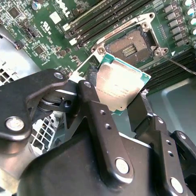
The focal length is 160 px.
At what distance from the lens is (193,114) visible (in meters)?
0.213

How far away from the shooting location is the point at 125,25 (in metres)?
0.224

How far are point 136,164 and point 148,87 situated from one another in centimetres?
22.2

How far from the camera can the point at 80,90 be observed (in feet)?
0.331

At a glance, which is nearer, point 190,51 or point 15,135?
point 15,135

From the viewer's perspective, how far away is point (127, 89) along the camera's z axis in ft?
0.474

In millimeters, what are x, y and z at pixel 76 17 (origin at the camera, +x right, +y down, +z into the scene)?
(-30, -113, 224)

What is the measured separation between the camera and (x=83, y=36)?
0.772 ft

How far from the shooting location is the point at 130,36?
0.759 ft

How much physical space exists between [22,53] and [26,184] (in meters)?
0.271

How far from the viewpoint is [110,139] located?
7.0 cm

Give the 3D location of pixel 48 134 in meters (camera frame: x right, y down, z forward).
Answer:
(-0.096, 0.070, 0.317)

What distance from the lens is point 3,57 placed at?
0.283m

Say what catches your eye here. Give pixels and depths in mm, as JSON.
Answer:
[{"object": "small flat square cpu", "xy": [121, 83], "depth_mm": 141}]

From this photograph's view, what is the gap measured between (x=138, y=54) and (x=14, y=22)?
0.188m

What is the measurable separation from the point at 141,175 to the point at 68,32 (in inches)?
8.04

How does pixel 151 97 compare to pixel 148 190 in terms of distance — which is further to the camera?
pixel 151 97

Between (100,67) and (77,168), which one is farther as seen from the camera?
(100,67)
